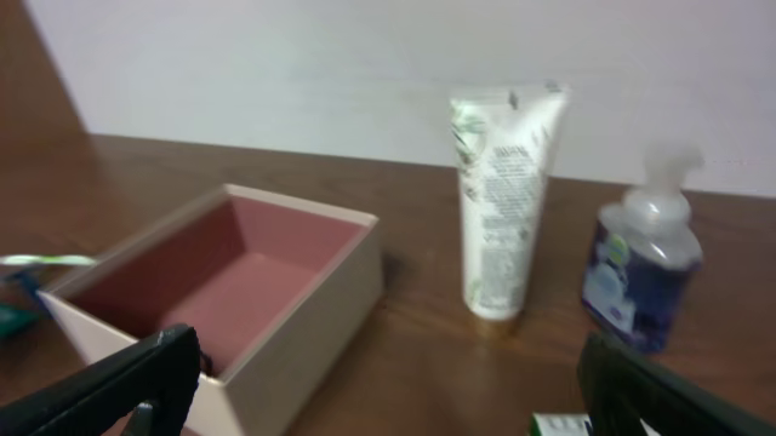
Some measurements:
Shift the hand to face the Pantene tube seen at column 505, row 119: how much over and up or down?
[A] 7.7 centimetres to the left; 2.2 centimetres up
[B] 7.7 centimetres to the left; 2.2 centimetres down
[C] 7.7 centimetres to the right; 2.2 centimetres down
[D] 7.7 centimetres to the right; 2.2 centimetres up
D
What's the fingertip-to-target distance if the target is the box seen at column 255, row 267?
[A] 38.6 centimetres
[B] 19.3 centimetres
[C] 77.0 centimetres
A
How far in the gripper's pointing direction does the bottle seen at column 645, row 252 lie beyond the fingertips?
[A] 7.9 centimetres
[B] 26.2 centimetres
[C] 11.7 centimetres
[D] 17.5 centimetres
D
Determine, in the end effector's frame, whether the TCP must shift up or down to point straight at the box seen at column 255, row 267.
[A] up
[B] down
B
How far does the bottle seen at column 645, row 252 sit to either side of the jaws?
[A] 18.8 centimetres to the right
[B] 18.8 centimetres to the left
A
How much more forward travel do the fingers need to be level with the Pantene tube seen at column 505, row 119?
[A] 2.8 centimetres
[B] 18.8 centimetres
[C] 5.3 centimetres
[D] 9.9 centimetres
B
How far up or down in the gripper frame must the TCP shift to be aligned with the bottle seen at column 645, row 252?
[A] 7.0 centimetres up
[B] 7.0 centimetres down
B
